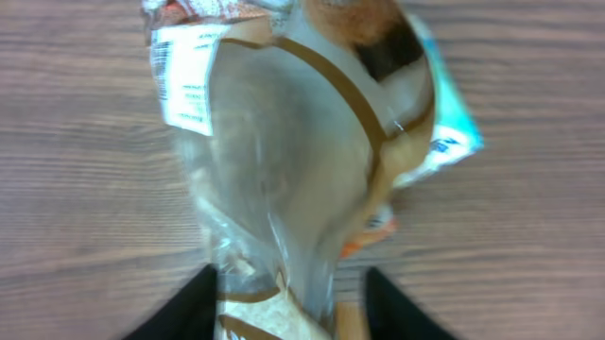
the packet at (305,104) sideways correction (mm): 3 to the right
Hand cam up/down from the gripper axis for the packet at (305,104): up
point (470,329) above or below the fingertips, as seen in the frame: below
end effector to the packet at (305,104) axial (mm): 90
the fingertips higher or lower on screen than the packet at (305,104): lower
